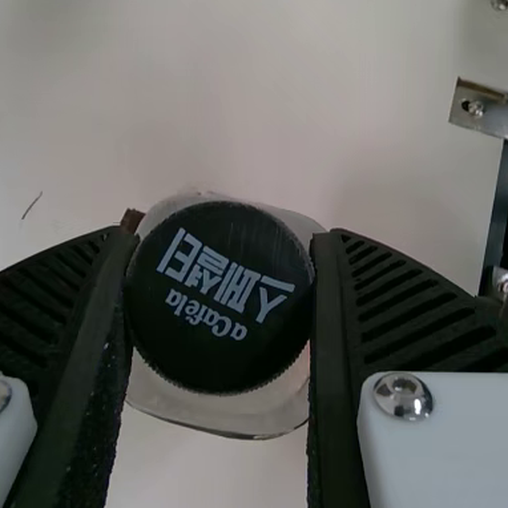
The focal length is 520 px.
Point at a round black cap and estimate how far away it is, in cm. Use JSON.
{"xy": [218, 281], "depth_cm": 10.5}
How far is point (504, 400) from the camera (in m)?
0.067
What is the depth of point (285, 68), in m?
0.361
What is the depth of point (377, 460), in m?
0.060
